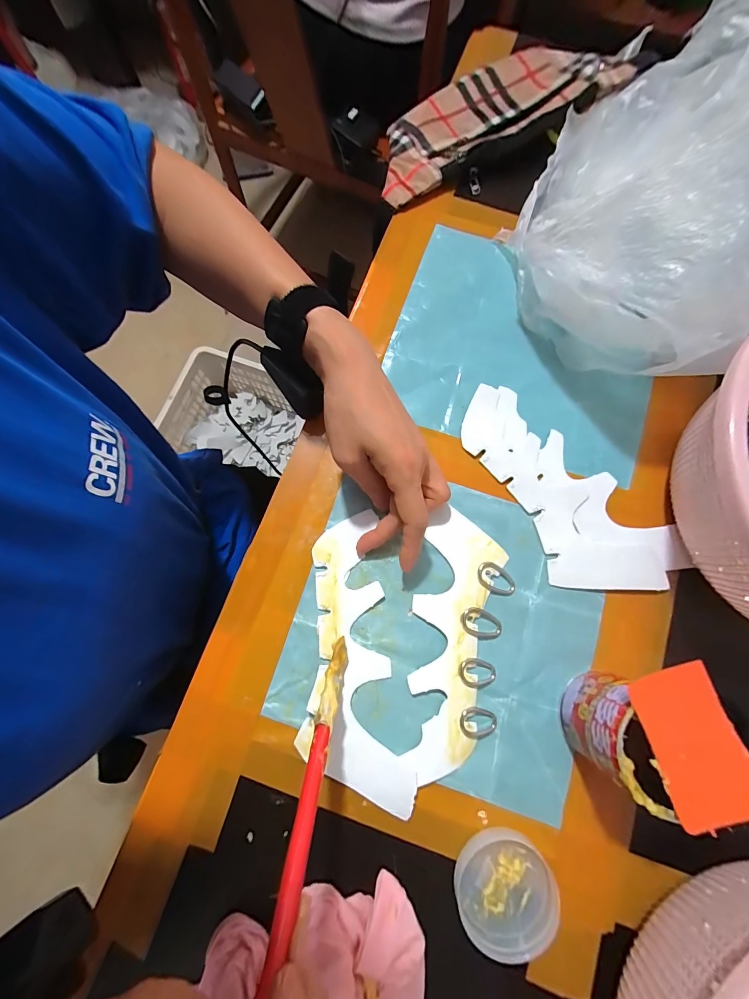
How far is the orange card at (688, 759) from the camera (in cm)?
20.7
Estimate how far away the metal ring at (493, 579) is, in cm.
29.4
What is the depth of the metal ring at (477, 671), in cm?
27.7
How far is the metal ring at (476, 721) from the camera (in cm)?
26.9
